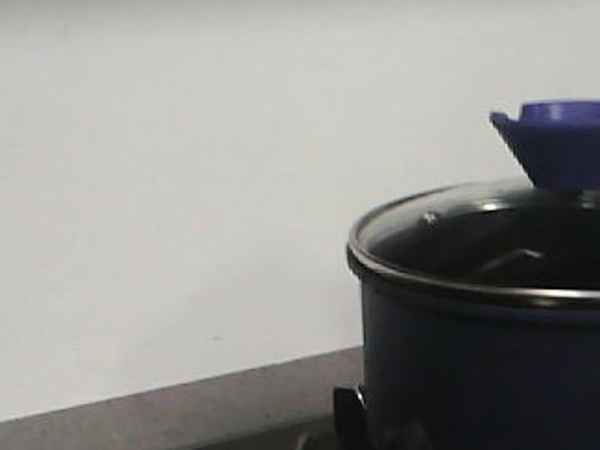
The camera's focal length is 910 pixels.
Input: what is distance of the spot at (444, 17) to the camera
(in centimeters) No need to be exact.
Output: 59
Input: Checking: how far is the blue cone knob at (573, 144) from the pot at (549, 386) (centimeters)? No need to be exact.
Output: 9
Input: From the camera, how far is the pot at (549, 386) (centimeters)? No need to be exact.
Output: 28
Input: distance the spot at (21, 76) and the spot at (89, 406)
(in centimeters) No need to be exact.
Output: 20
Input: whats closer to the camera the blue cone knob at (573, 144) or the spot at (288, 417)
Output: blue cone knob at (573, 144)
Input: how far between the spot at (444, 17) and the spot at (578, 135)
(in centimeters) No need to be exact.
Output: 29
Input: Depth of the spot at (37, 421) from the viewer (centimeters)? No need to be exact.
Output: 56
